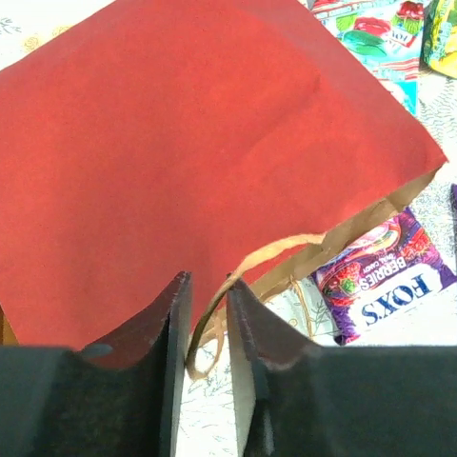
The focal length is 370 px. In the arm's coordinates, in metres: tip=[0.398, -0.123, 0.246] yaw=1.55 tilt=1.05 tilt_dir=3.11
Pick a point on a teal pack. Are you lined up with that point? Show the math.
Teal pack: pixel (376, 34)
Spot straight below the gripper: (206, 286)
Offset right in the picture ≈ 0.184 m
Offset up in the picture ≈ 0.277 m
Picture right, in the arm's axes = (cos(yaw), sin(yaw)) = (cos(1.55), sin(1.55)) = (0.021, 1.000)
Picture up, in the arm's axes = (-sin(yaw), cos(yaw)) = (-1.000, 0.021)
Move = offset right * picture right + offset up * picture up = 0.184 * (0.021, 1.000) + 0.277 * (-1.000, 0.021) = (-0.273, 0.190) m
New position = tip + move = (0.398, -0.123) + (-0.273, 0.190) = (0.125, 0.067) m
Distance to move = sqrt((-0.273)^2 + 0.190^2) = 0.333 m
Lined up (within 0.02 m)? 0.333 >= 0.02, so no
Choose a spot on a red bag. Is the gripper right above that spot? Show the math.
Red bag: pixel (157, 162)
Spot straight below the gripper: (206, 286)
Offset right in the picture ≈ -0.033 m
Offset up in the picture ≈ 0.081 m
Picture right, in the arm's axes = (cos(yaw), sin(yaw)) = (cos(1.55), sin(1.55)) = (0.021, 1.000)
Picture up, in the arm's axes = (-sin(yaw), cos(yaw)) = (-1.000, 0.021)
Move = offset right * picture right + offset up * picture up = -0.033 * (0.021, 1.000) + 0.081 * (-1.000, 0.021) = (-0.082, -0.031) m
New position = tip + move = (0.398, -0.123) + (-0.082, -0.031) = (0.316, -0.154) m
Distance to move = sqrt((-0.082)^2 + (-0.031)^2) = 0.088 m
Lined up (within 0.02 m)? 0.088 >= 0.02, so no
